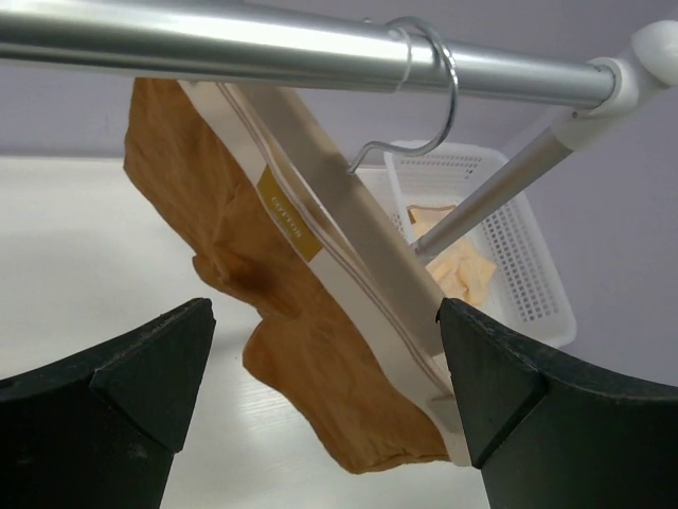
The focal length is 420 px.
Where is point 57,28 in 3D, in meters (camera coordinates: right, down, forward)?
(-0.060, -0.049, 0.087)

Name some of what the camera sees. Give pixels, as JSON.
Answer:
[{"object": "hanger bar", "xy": [350, 212]}, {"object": "underwear", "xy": [307, 351]}]

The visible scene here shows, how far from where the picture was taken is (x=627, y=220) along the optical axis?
2.027ft

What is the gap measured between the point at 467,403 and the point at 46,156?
0.596 meters

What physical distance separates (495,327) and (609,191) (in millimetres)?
660

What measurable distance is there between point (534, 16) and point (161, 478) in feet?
1.971

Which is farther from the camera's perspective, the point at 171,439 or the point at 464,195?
the point at 464,195

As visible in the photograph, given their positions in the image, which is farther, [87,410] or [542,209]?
[542,209]

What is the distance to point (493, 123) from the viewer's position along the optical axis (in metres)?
0.710

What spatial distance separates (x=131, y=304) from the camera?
49.0cm

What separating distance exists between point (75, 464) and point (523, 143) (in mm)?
825

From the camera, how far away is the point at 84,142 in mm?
518

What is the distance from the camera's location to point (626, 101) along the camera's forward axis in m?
0.188

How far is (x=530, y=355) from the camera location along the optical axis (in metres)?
0.090

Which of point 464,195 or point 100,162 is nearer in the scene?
point 100,162

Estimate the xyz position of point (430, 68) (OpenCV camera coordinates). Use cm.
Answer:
(2.8, -6.0, 13.0)

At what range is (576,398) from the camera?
0.064 metres

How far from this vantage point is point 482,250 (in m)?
0.754
